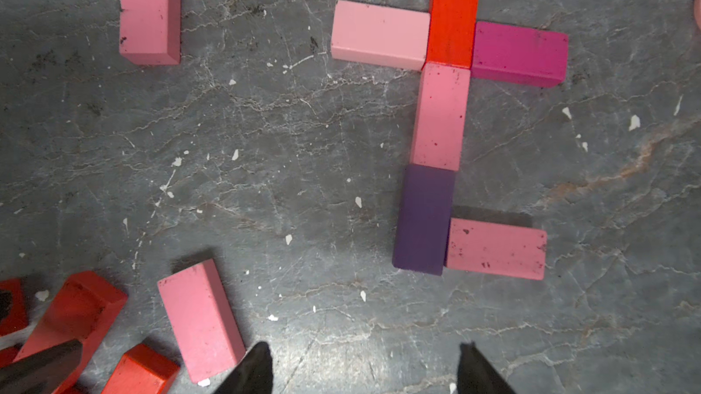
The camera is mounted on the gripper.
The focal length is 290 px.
- From the image, estimate how long the purple block seen at x=517, y=54 really is. In meters, please. Format: JSON
- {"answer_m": 0.060}
- depth from camera for the light pink foot block seen at x=196, y=304
In meters, please. Format: JSON
- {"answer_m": 0.173}
